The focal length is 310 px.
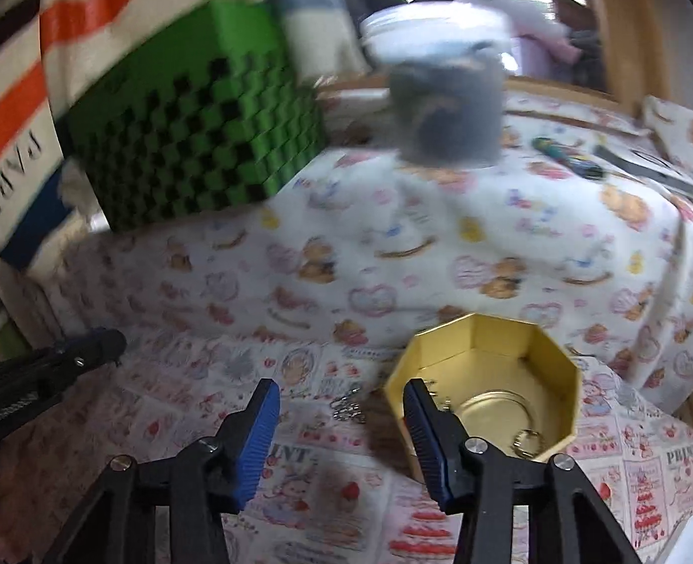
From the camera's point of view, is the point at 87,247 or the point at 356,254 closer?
the point at 356,254

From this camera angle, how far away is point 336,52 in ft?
0.55

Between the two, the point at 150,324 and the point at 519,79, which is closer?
the point at 519,79

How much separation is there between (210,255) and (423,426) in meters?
0.21

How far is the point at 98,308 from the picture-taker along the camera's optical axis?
13.22 inches

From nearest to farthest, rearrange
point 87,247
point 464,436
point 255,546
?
point 464,436, point 255,546, point 87,247

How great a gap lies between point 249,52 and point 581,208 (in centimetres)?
20.8

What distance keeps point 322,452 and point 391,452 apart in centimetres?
4.5

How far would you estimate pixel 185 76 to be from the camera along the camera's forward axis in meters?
0.12

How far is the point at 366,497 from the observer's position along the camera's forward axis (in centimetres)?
14.8

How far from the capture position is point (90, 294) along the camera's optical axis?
31.8 centimetres

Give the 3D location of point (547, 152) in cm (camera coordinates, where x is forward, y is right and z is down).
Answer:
(18.4, 15.3, -10.3)

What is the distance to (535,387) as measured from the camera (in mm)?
181

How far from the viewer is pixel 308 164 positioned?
0.713ft

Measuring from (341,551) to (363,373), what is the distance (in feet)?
0.44

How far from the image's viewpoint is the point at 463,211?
0.17 metres

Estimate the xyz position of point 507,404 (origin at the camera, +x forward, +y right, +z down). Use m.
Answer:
(0.177, 0.111, 0.081)

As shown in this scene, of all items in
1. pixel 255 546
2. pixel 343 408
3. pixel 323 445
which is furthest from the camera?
pixel 343 408

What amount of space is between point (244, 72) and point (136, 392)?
283 millimetres

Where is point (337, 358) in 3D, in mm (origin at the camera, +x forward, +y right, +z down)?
(244, -7, 62)

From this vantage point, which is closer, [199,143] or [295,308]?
[199,143]

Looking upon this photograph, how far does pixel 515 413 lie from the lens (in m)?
0.17

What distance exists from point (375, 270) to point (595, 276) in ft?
0.51
